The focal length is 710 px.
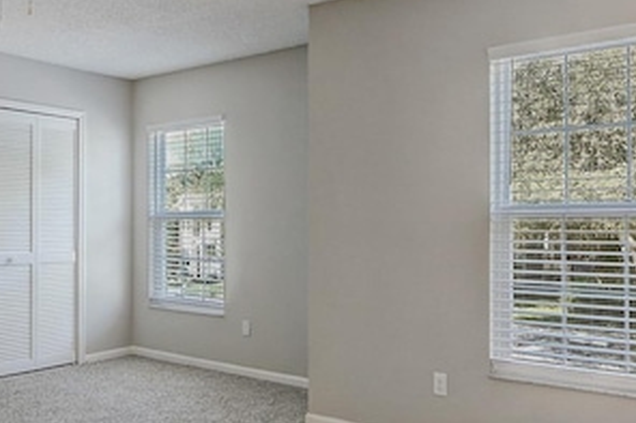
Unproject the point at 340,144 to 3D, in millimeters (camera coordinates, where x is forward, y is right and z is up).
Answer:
(4100, 129, 385)

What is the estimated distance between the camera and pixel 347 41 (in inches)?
161

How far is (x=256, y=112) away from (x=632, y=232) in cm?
316

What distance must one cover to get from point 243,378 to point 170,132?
2254 millimetres

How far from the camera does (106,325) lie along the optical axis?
6276 millimetres

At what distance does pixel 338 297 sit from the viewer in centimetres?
411

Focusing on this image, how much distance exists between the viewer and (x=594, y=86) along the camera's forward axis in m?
3.22

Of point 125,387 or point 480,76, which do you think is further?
point 125,387

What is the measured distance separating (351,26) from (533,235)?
1.58 m

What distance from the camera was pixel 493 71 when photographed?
351 cm

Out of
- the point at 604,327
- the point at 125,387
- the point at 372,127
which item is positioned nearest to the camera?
the point at 604,327

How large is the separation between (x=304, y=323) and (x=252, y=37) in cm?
209

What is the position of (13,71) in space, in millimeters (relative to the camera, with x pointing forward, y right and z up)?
(5555, -2391, 1100)

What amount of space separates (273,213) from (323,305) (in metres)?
1.40

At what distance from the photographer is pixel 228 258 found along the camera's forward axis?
5.72m

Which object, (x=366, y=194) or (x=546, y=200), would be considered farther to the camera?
(x=366, y=194)

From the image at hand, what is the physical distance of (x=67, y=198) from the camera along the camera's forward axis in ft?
19.6

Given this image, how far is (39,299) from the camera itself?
18.9ft

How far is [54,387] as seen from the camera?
5.14 meters

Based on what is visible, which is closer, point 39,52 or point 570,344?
point 570,344

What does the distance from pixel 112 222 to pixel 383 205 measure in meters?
3.28

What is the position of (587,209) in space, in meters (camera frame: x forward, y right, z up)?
(3.22, 1.21, 0.01)

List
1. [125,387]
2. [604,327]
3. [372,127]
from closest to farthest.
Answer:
1. [604,327]
2. [372,127]
3. [125,387]
